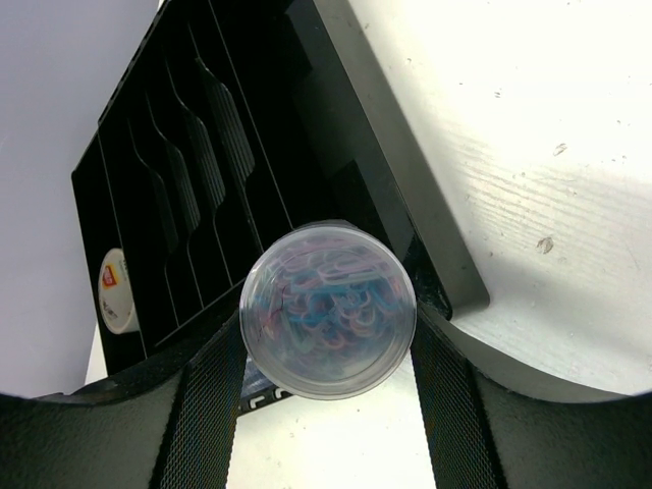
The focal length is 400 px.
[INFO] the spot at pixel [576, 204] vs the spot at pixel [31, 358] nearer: spot at pixel [576, 204]
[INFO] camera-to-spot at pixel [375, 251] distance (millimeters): 129
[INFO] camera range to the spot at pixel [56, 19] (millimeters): 425
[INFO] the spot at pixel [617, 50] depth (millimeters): 172
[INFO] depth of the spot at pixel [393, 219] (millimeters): 190
